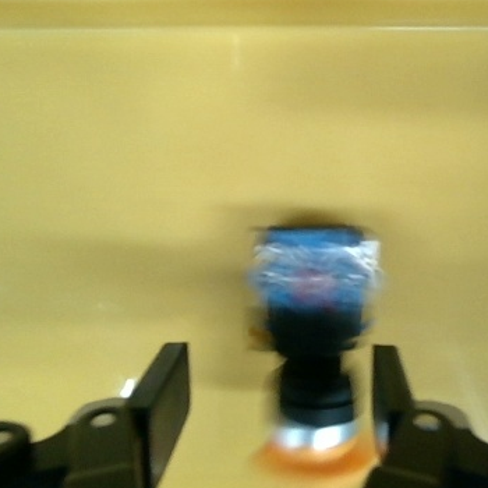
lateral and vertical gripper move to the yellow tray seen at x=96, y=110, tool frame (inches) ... 2.4 left, then 3.1 up
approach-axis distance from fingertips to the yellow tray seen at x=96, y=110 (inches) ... 0.9
